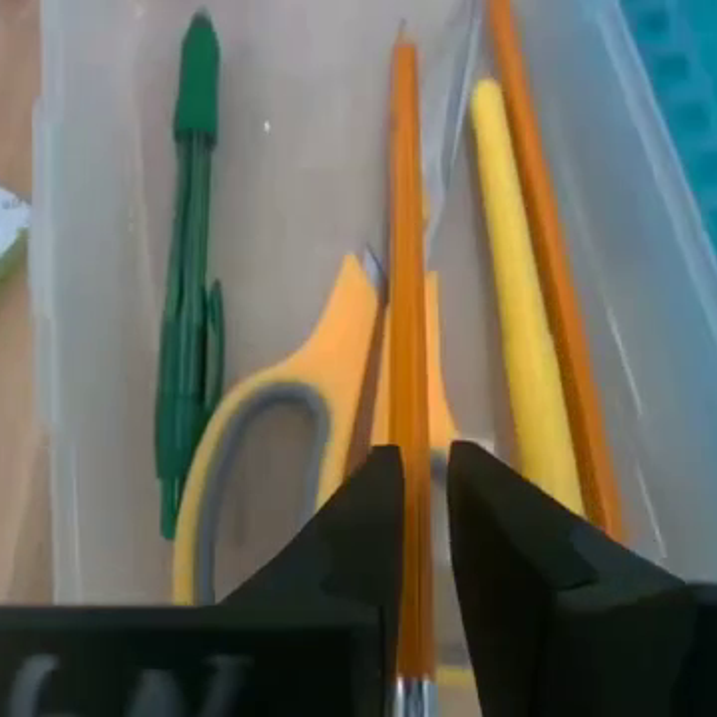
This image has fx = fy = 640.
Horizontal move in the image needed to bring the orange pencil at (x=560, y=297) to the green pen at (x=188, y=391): left.
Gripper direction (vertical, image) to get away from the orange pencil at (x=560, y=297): down.
